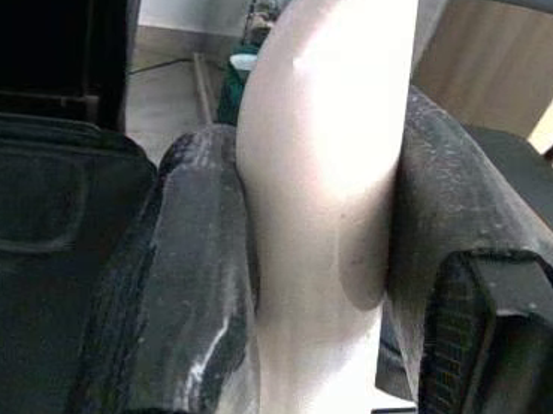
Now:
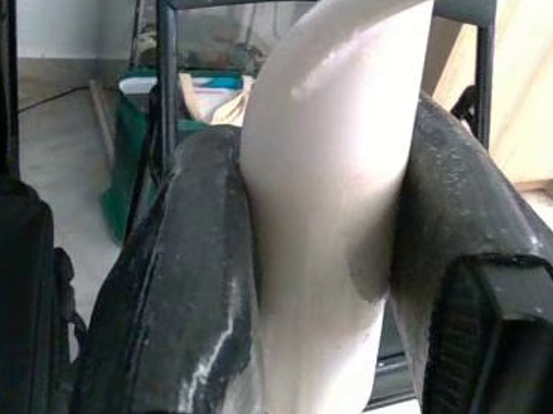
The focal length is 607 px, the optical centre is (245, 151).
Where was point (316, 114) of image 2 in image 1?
moved
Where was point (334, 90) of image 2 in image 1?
moved
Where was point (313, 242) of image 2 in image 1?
moved
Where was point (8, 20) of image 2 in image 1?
out of view
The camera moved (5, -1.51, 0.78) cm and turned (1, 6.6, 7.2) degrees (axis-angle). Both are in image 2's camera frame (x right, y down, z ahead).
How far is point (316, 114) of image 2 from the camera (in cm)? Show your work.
Match in image 1: it moved, so can't triangulate
Estimated depth ≈ 6.6 cm
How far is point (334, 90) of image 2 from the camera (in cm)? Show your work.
Match in image 1: it moved, so can't triangulate
Estimated depth ≈ 6.4 cm
